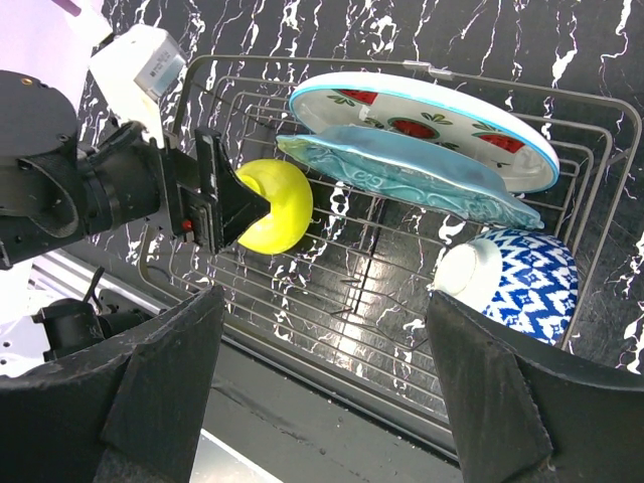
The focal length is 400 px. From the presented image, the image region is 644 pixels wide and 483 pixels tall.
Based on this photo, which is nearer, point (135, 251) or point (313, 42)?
point (313, 42)

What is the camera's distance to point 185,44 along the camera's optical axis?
22.66 inches

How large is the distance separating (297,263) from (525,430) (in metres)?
0.410

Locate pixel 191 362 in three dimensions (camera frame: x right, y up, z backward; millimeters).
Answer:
(-39, -34, -114)

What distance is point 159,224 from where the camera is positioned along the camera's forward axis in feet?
1.055

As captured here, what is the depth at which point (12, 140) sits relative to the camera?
193 mm

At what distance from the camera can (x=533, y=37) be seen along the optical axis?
37.4 centimetres

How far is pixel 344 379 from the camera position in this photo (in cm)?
44.7

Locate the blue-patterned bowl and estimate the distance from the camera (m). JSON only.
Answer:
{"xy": [523, 282], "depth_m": 0.261}

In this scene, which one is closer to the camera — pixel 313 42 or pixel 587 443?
pixel 587 443

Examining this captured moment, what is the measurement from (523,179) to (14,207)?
34.0 centimetres

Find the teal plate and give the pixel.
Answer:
(401, 175)

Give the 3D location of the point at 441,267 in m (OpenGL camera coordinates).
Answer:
(0.092, -0.017, -0.316)

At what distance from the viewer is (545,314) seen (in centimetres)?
25.6

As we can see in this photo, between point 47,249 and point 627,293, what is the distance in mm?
449

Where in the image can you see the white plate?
(423, 110)

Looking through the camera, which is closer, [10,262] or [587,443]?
[587,443]

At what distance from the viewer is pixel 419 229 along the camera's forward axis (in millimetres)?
414

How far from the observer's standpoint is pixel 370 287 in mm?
434

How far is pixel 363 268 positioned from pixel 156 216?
0.222 metres
